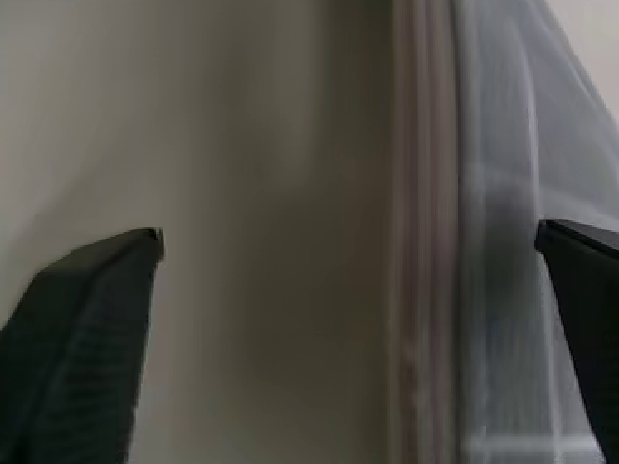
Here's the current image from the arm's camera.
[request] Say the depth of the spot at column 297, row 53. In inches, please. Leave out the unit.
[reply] 6.6
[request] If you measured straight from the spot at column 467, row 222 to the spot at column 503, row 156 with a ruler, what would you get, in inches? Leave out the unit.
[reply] 0.7
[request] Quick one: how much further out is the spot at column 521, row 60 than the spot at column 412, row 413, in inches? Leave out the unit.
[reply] 1.4
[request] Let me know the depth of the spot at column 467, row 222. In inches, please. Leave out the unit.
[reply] 3.8
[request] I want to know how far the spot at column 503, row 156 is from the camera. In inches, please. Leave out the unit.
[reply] 4.2
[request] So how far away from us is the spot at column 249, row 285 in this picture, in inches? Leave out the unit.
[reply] 5.2
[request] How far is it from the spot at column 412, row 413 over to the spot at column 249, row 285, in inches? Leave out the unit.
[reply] 2.1
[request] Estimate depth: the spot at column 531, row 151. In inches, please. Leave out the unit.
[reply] 4.4
